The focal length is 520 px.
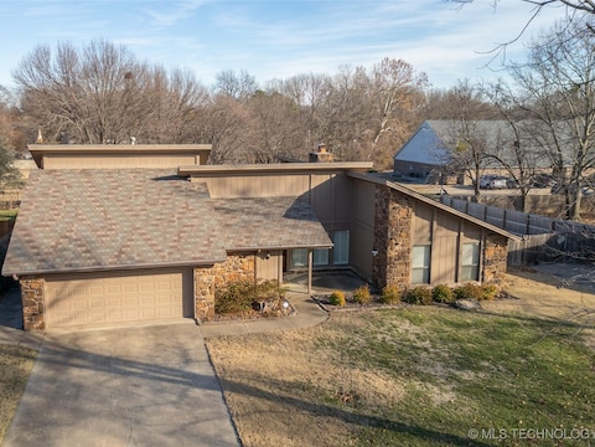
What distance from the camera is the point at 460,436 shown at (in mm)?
10589

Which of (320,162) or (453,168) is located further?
(453,168)

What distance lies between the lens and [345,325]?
16631 millimetres

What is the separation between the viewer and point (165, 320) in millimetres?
16445

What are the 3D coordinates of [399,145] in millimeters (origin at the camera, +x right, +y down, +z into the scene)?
(14159, -10797, 73235)

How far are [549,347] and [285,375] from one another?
809cm

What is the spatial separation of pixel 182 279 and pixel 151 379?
4.48m

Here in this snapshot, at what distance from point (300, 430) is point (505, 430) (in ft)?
13.8

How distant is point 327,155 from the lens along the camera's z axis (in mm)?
23685

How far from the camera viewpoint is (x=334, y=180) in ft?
71.1

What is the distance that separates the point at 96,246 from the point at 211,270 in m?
3.67

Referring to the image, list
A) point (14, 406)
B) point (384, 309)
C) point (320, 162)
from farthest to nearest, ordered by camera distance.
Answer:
point (320, 162), point (384, 309), point (14, 406)

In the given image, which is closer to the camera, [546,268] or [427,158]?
[546,268]

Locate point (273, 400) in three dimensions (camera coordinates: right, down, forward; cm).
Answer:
(-56, 401, 1172)

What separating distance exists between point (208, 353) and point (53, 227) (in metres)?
6.62

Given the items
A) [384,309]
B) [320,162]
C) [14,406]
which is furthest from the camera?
[320,162]

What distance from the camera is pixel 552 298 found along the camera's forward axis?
20.6 metres

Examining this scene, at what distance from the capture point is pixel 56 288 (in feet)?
50.6

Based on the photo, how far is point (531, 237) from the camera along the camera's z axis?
26353 mm

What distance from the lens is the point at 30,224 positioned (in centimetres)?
1593

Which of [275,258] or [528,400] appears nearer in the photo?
[528,400]

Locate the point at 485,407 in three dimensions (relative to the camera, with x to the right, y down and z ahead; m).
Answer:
(4.15, 4.09, 11.81)

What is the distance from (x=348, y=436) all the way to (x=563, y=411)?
5048 mm
